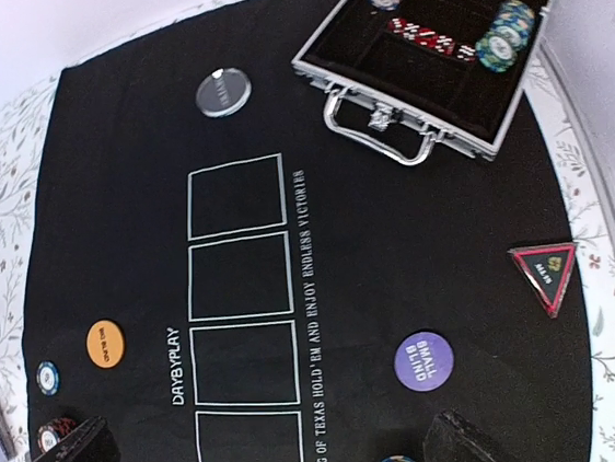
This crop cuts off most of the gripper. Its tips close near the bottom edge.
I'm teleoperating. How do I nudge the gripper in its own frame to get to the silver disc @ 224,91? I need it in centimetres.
left by 4, up by 8, forward by 35
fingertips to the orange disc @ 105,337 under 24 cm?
No
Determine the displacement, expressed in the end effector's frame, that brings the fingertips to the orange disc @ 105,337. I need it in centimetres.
left by 17, down by 15, forward by 22
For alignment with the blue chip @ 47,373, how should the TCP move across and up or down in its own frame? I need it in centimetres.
left by 26, down by 20
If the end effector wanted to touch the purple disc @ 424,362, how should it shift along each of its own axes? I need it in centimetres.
right by 12, down by 10, forward by 14
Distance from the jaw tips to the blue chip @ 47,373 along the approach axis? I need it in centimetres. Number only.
21
